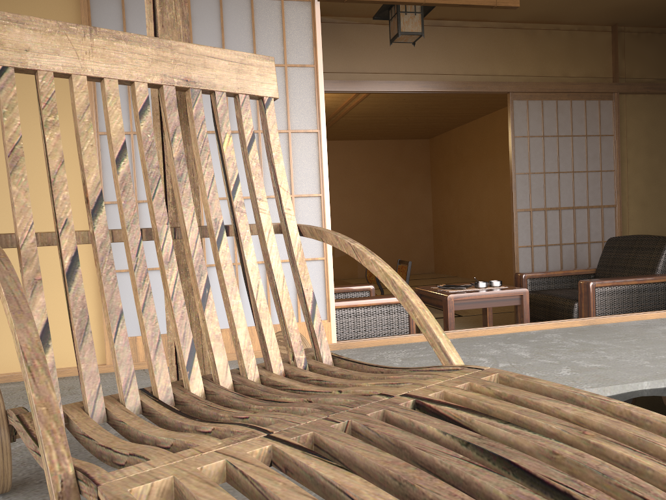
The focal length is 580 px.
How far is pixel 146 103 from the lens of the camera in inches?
45.1

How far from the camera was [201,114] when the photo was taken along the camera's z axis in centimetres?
122

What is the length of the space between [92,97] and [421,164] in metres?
8.85

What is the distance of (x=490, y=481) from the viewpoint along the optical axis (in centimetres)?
56

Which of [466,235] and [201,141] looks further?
[466,235]

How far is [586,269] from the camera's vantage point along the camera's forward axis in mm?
4343

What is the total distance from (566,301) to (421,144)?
741cm

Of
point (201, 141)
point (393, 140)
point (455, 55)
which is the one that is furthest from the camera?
point (393, 140)

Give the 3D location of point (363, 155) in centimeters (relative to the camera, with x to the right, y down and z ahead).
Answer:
(55, -192, 1047)

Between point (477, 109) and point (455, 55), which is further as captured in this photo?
point (477, 109)

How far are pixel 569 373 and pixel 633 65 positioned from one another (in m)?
3.92

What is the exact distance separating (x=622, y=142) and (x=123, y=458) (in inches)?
203

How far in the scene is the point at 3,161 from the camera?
7.61ft

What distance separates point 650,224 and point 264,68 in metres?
4.70

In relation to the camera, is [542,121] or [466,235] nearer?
[542,121]

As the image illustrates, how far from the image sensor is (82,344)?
96 centimetres

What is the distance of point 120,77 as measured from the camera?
1.12m

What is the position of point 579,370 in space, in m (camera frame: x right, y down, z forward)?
(0.89, 0.39, 2.07)

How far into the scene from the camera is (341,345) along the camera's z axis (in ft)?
8.64

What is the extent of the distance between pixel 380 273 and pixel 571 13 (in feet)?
13.9

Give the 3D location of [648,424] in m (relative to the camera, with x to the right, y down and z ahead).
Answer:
(0.40, 0.21, 0.73)

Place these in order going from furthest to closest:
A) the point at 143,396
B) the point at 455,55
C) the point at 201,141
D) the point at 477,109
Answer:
the point at 477,109
the point at 455,55
the point at 201,141
the point at 143,396

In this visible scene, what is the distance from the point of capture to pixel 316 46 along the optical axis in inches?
101
